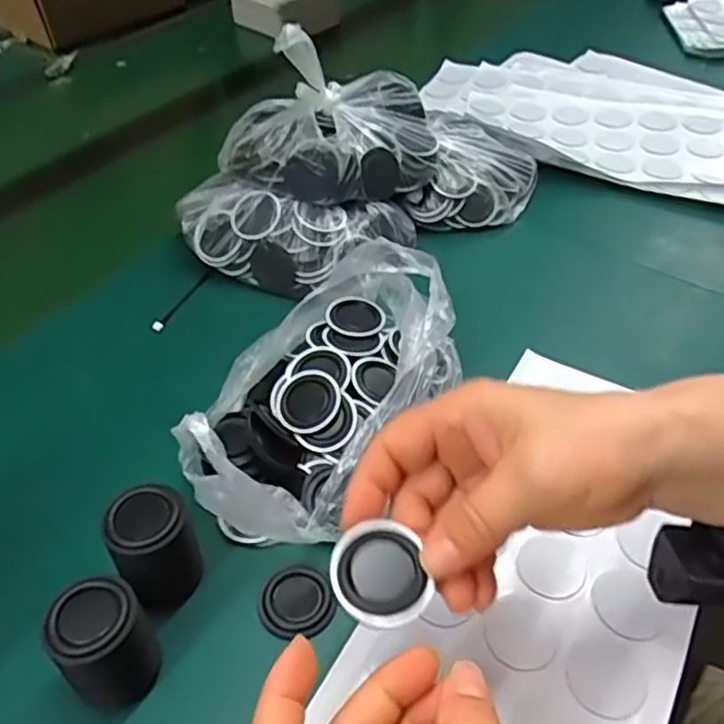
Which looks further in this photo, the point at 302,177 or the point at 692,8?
the point at 692,8

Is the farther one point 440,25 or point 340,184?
point 440,25

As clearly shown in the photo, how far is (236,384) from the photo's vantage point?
0.420 meters

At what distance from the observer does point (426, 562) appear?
0.268 meters

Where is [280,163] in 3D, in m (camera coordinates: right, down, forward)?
(-0.059, -0.145, 0.509)

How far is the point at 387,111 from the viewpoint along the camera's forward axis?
1.768 feet

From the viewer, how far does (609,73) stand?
76.2 cm

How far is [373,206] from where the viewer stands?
529 mm

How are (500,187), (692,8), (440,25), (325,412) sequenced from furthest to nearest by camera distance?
(440,25) > (692,8) > (500,187) > (325,412)

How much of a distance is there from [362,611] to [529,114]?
578mm

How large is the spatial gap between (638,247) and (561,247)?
5.9cm

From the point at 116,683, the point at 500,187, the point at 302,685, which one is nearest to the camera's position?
the point at 302,685

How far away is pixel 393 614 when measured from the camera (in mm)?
258

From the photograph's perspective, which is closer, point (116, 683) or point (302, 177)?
point (116, 683)

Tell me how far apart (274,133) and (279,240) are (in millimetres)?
76

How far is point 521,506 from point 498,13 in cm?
116.1

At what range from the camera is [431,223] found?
570 mm

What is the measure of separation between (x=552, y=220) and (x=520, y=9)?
2.458 feet

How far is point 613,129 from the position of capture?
66.4cm

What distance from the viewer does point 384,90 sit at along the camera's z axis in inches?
21.41

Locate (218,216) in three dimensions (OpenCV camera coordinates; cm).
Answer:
(-10.7, -10.9, 51.9)

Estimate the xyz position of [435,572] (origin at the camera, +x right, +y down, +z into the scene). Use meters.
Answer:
(0.028, 0.081, 0.267)

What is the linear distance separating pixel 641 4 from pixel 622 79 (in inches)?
10.71
